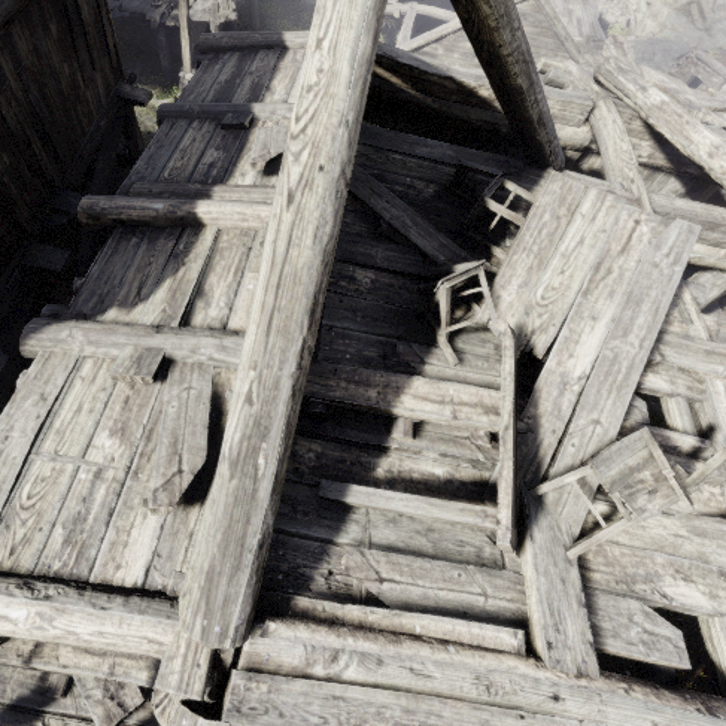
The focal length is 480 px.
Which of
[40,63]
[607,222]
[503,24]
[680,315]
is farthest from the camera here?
[40,63]

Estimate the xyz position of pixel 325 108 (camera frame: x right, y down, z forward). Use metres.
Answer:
(-0.24, -1.57, 2.88)

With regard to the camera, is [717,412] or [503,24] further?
[717,412]

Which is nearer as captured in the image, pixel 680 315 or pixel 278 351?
pixel 278 351

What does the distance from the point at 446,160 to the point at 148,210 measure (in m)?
3.73

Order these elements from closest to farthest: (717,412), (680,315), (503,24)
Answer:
1. (503,24)
2. (717,412)
3. (680,315)

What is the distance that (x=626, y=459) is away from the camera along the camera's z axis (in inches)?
156

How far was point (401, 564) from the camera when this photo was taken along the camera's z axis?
3.77m

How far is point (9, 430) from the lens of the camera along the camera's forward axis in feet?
12.8

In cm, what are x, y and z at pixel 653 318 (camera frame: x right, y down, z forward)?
(260, -41, 451)

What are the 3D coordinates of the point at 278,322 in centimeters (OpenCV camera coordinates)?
(-54, -25, 292)

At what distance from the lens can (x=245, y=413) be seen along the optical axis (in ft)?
9.67

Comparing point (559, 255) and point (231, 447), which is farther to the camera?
point (559, 255)

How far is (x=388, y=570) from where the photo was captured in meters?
3.73

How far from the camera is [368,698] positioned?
317 cm

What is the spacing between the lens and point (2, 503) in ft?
11.8

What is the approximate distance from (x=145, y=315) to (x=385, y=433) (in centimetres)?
260

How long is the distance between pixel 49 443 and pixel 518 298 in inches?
175

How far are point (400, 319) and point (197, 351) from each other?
1976 mm

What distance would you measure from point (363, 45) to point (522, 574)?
4004 mm

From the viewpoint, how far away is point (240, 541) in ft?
9.70

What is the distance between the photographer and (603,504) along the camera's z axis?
177 inches

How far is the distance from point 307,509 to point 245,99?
6010 mm
